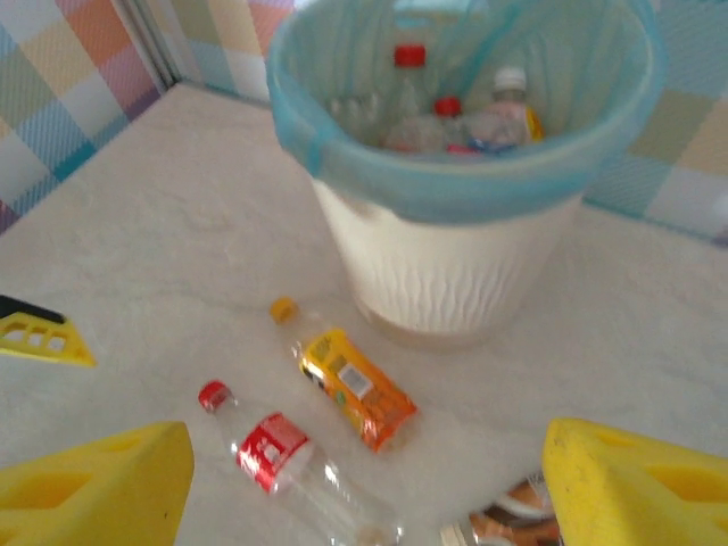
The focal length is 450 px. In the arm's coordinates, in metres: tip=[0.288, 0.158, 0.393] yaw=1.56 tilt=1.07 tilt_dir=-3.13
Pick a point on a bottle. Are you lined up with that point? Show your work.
Bottle: pixel (291, 469)
Going straight down, the gripper lands: below the image
Offset right in the image: about -0.085 m
Offset up in the image: about 0.061 m
Image right, in the arm's axes = (cos(yaw), sin(yaw)) = (cos(1.56), sin(1.56)) = (0.011, 1.000)
Image up, in the arm's axes = (-sin(yaw), cos(yaw)) = (-1.000, 0.011)
Move = offset right * image right + offset up * image up = -0.085 * (0.011, 1.000) + 0.061 * (-1.000, 0.011) = (-0.062, -0.084) m
Goal = tip + move = (0.288, 0.158) + (-0.062, -0.084) = (0.226, 0.074) m
Length of the move = sqrt((-0.062)^2 + (-0.084)^2) = 0.104 m
Lined up (within 0.02 m)? 0.104 >= 0.02, so no
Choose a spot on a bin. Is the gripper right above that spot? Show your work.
Bin: pixel (446, 238)
Going straight down, the gripper lands: below the image
Offset right in the image: about 0.050 m
Offset up in the image: about 0.172 m
Image right, in the arm's axes = (cos(yaw), sin(yaw)) = (cos(1.56), sin(1.56)) = (0.011, 1.000)
Image up, in the arm's axes = (-sin(yaw), cos(yaw)) = (-1.000, 0.011)
Move = offset right * image right + offset up * image up = 0.050 * (0.011, 1.000) + 0.172 * (-1.000, 0.011) = (-0.171, 0.052) m
Goal = tip + move = (0.288, 0.158) + (-0.171, 0.052) = (0.117, 0.210) m
Length of the move = sqrt((-0.171)^2 + 0.052^2) = 0.179 m
Lined up (within 0.02 m)? 0.179 >= 0.02, so no
